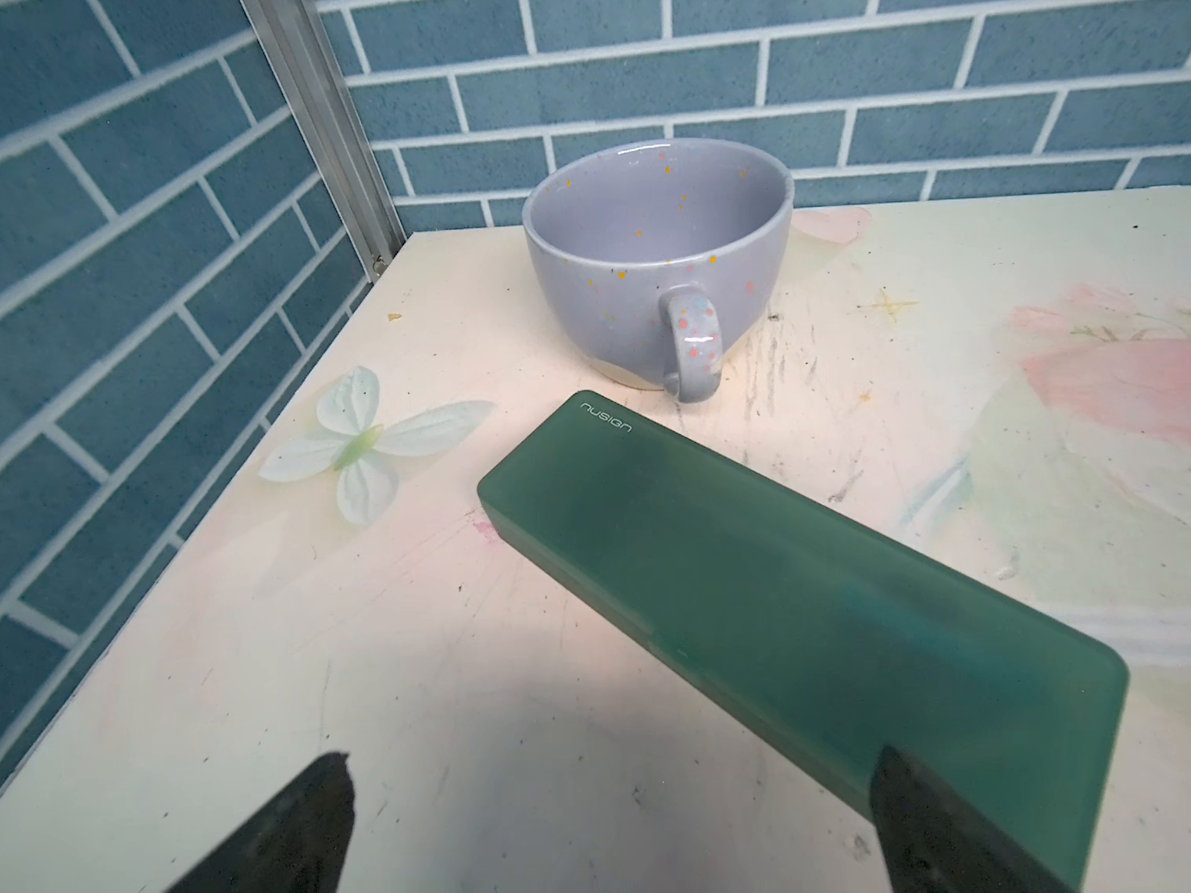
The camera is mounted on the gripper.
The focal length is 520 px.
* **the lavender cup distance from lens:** 22 cm
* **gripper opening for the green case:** 7 cm
